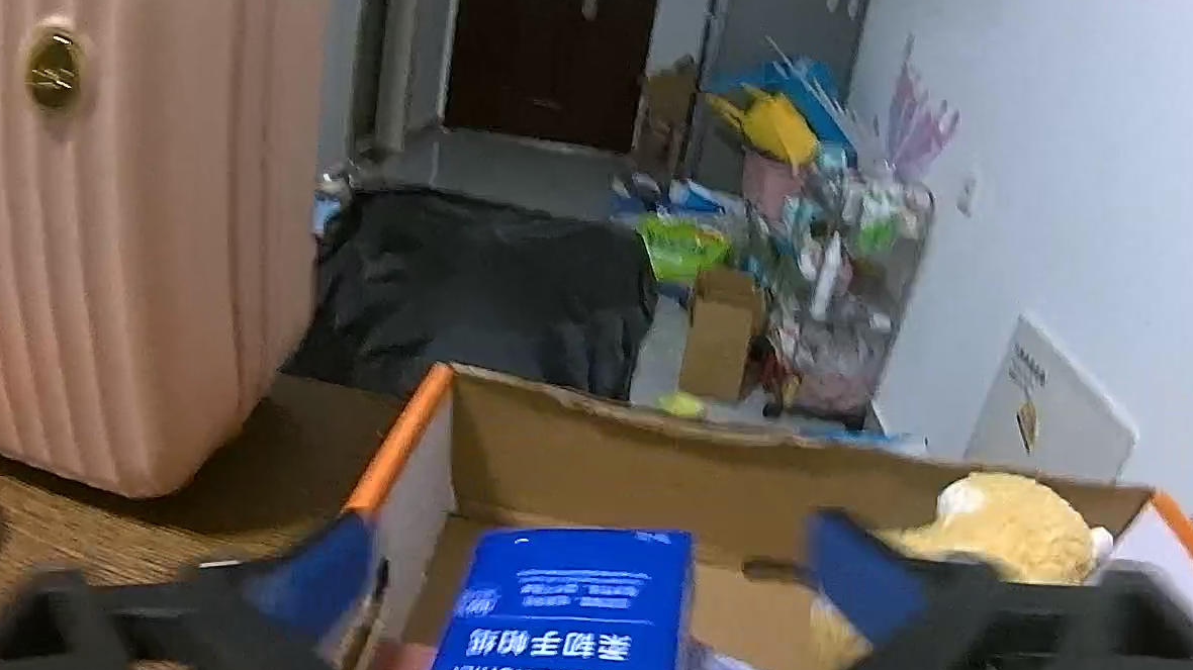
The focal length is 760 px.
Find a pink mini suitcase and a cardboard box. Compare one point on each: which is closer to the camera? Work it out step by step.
Pink mini suitcase: at (56, 105), depth ≈ 18.6 cm
Cardboard box: at (730, 310), depth ≈ 193.0 cm
Compare the depths: 18.6 < 193.0
Closer: pink mini suitcase
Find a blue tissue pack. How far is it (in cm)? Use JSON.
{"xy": [567, 626], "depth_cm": 14.7}
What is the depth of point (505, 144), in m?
4.429
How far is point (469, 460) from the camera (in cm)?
29.6
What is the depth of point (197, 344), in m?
0.245
